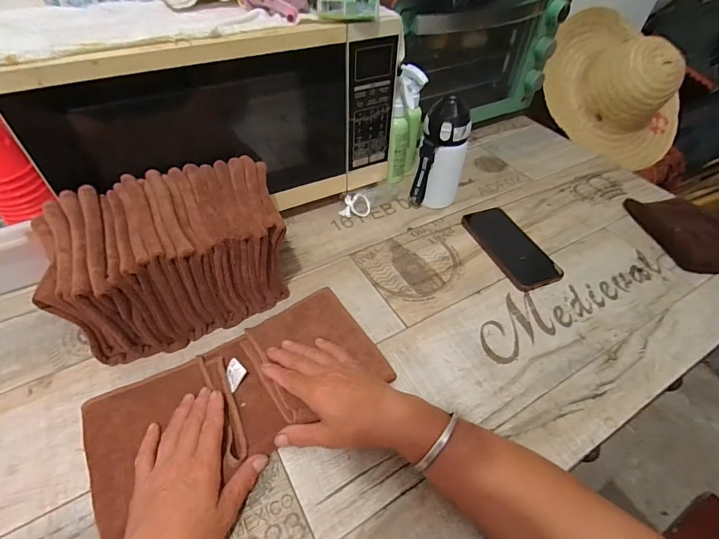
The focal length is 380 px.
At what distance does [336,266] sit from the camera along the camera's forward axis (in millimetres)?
548

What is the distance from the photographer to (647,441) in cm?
107.1

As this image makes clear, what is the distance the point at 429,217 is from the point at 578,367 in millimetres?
305

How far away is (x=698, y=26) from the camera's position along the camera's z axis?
1124 mm

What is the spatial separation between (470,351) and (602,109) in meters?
0.715

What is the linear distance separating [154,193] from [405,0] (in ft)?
1.449

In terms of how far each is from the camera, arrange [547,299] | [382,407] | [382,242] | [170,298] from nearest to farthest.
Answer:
[382,407]
[170,298]
[547,299]
[382,242]

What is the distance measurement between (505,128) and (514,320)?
1.718 feet

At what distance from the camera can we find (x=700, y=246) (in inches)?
22.42

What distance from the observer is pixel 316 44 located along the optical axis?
44.4 cm

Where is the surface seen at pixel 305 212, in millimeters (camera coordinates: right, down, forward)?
(-88, -93, 610)

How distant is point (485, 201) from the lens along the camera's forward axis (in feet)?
2.148

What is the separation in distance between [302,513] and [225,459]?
85 millimetres

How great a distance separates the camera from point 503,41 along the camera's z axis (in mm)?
747

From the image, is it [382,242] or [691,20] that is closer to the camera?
[382,242]

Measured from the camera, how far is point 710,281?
0.512m

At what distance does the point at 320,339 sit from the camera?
0.446m

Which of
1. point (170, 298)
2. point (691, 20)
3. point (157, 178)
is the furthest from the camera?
point (691, 20)

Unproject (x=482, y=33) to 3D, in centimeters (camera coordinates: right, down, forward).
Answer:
(24.0, -45.8, 73.4)

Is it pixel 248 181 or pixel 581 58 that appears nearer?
pixel 248 181

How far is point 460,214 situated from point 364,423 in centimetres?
40.0

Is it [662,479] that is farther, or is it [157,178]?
[662,479]

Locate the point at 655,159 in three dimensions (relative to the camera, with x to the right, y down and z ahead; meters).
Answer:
(0.686, -0.256, 0.875)
